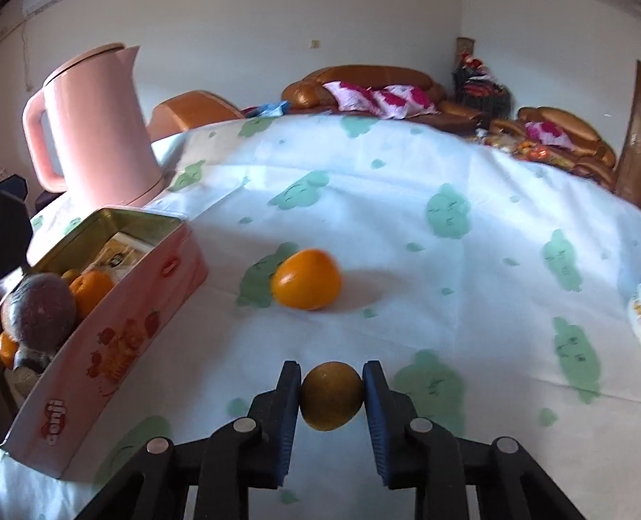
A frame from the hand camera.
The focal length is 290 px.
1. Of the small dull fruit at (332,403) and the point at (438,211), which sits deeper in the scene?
Between the small dull fruit at (332,403) and the point at (438,211), the one lying at greater depth is the point at (438,211).
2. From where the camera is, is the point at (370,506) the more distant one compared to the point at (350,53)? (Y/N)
N
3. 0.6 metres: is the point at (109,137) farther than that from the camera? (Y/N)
N
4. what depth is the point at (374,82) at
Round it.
The point at (374,82) has a depth from the camera of 2.46 metres.
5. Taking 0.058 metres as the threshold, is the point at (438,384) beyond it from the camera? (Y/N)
Y
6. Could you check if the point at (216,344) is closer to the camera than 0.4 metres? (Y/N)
Y
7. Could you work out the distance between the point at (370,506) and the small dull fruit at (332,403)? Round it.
The small dull fruit at (332,403) lies at a distance from the point at (370,506) of about 0.05 metres.
